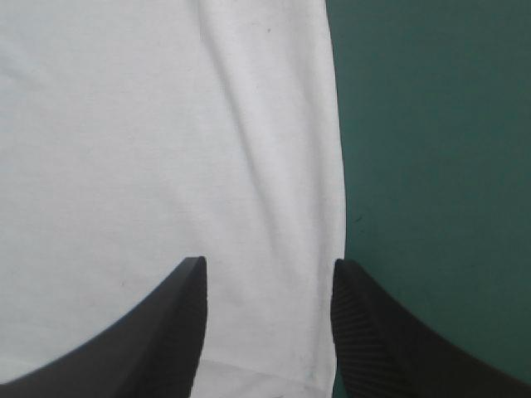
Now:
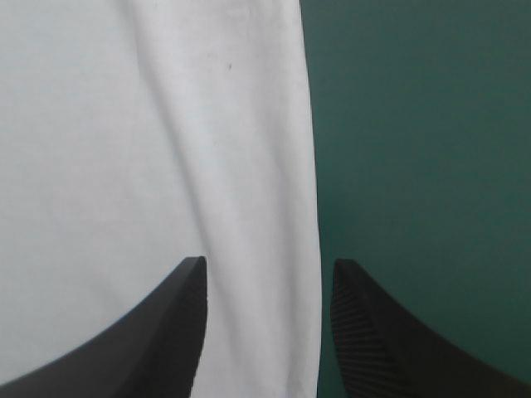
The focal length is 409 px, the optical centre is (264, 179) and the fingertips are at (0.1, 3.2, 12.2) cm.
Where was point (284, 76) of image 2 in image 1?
[310, 32]
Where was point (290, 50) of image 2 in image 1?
[315, 11]
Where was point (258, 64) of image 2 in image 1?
[290, 26]
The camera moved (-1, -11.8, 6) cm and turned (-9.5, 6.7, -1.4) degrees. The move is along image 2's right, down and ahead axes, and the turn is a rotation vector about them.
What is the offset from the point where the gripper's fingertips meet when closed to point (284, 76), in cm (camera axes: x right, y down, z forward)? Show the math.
In image 1: (310, 32)
Lens distortion: small
With the camera's turn undone = (310, 32) rotated by (9.5, -6.7, 1.4) degrees = (268, -48)
Shift in y = -48 - 76 = -124 px
Pixels from centre = -48 - 179 = -227 px
Depth = (focal length * move down - pixels from centre * move ahead) / shift = (409 * (-11.8) - (-227) * 6) / (-124) = (-4826.2 - (-1362)) / (-124) = -3464.2 / (-124) = 27.9 cm
Right of the camera = (x - centre x) * depth / focal length = (284 - 264) * 27.9 / 409 = 1.4 cm
Down from the camera = (y - centre y) * depth / focal length = (76 - 179) * 27.9 / 409 = -7.0 cm
From the fingertips = (right, down, depth) - fingertips = (1.4, -7.0, 27.9) - (0.1, 3.2, 12.2) = (1.3, -10.2, 15.7) cm
Between the fingers? no
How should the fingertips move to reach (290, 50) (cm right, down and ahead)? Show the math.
In image 1: (315, 11)
Lens distortion: small
With the camera's turn undone = (315, 11) rotated by (9.5, -6.7, 1.4) degrees = (274, -72)
Shift in y = -72 - 50 = -122 px
Pixels from centre = -72 - 179 = -251 px
Depth = (focal length * move down - pixels from centre * move ahead) / shift = (409 * (-11.8) - (-251) * 6) / (-122) = (-4826.2 - (-1506)) / (-122) = -3320.2 / (-122) = 27.2 cm
Right of the camera = (x - centre x) * depth / focal length = (290 - 264) * 27.2 / 409 = 1.7 cm
Down from the camera = (y - centre y) * depth / focal length = (50 - 179) * 27.2 / 409 = -8.6 cm
From the fingertips = (right, down, depth) - fingertips = (1.7, -8.6, 27.2) - (0.1, 3.2, 12.2) = (1.6, -11.8, 15.0) cm
Between the fingers? no
